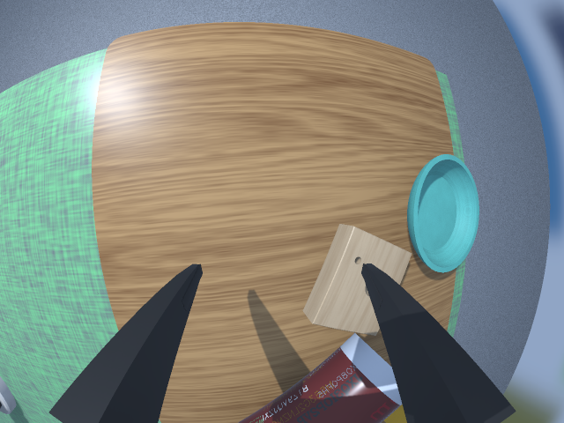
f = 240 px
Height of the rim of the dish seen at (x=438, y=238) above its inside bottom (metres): 0.019 meters
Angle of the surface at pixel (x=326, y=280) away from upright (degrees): 1 deg
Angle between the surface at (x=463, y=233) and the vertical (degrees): 32 deg
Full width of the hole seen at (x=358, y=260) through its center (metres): 0.005 meters
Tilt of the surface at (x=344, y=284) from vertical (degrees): 90 deg
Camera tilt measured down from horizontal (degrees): 77 deg
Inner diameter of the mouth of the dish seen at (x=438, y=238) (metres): 0.090 meters
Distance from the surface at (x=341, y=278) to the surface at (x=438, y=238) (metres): 0.114 meters
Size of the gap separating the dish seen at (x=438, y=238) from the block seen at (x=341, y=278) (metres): 0.006 meters
